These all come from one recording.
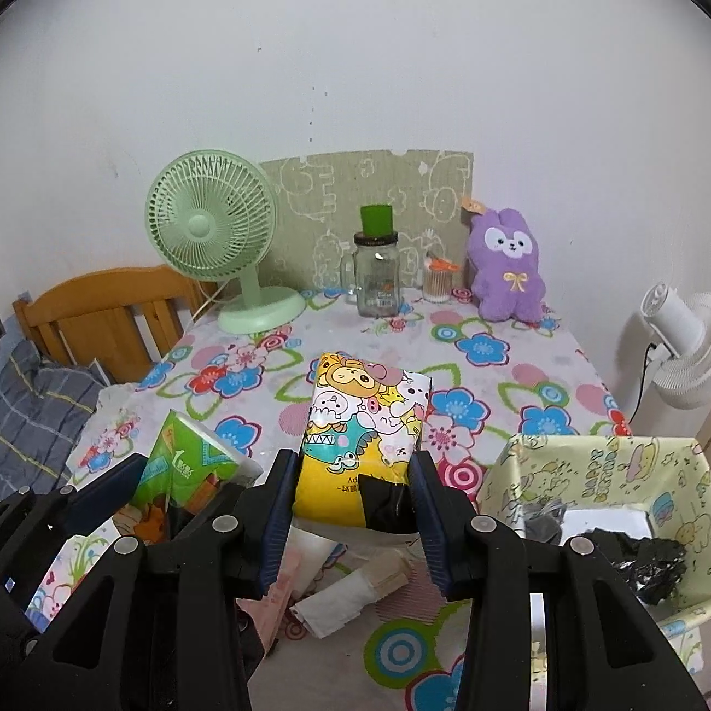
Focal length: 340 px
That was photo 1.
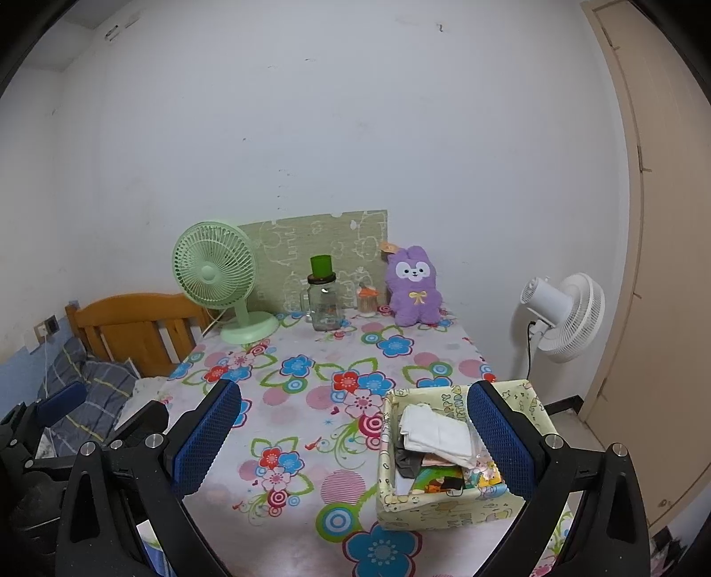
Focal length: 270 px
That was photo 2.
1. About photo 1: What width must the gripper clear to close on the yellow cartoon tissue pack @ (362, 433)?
The yellow cartoon tissue pack @ (362, 433): about 1.5 inches.
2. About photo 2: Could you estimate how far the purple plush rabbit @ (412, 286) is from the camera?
I'd say 26.5 inches.
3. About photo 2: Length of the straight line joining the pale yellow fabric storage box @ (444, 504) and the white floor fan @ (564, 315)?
About 27.8 inches.
